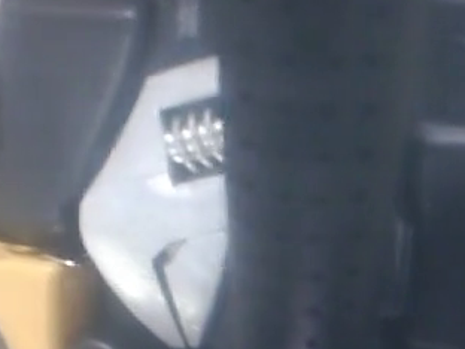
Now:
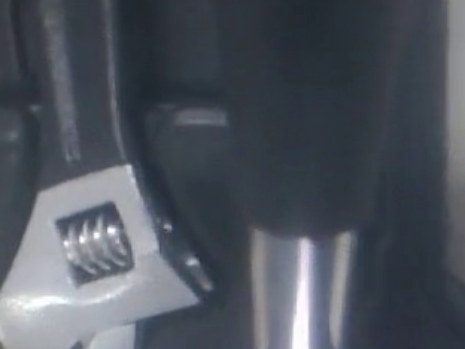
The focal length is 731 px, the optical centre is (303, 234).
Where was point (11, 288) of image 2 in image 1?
[102, 183]
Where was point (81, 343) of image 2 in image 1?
[168, 251]
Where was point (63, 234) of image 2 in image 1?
[166, 126]
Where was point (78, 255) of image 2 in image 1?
[181, 151]
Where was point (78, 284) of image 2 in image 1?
[175, 182]
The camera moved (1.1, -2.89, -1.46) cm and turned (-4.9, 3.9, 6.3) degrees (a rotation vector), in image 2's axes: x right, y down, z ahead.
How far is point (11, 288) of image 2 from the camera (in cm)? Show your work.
Same point in image 1: (102, 183)
Lens distortion: small
With the camera's turn undone = (102, 183) rotated by (4.9, -3.9, -6.3) degrees = (37, 144)
Parallax in y = 144 - 288 = -144 px
Pixels from centre = 144 - 234 = -90 px
Depth = (focal length × move down - pixels from centre × move ahead) / parallax = (731 × (-2.89) - (-90) × (-1.46)) / (-144) = (-2112.59 - 131.4) / (-144) = -2243.99 / (-144) = 15.6 cm
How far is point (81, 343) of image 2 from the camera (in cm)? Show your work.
Same point in image 1: (168, 251)
Lens distortion: small
With the camera's turn undone = (168, 251) rotated by (4.9, -3.9, -6.3) degrees = (115, 206)
Parallax in y = 206 - 343 = -137 px
Pixels from centre = 206 - 234 = -28 px
Depth = (focal length × move down - pixels from centre × move ahead) / parallax = (731 × (-2.89) - (-28) × (-1.46)) / (-137) = (-2112.59 - 40.88) / (-137) = -2153.47 / (-137) = 15.7 cm
